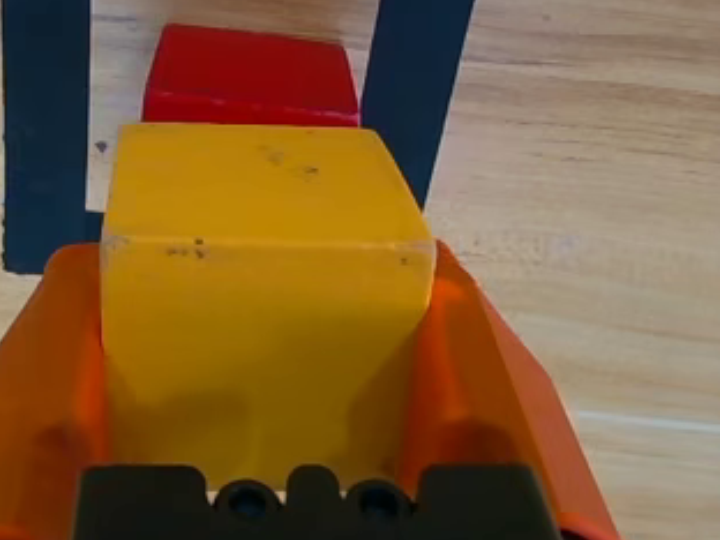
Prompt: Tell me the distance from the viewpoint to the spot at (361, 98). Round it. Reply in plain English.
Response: 8 inches from the camera.

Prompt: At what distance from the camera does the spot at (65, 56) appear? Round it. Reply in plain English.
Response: Looks like 8 inches.

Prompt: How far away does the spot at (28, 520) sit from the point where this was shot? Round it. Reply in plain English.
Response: Close to 4 inches.

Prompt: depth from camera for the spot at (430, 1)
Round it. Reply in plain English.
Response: Around 8 inches.

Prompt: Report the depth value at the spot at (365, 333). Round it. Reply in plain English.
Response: Depth: 5 inches.

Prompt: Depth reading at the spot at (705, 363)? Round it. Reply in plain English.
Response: Looks like 10 inches.

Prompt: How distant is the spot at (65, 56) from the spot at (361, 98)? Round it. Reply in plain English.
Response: Close to 3 inches.

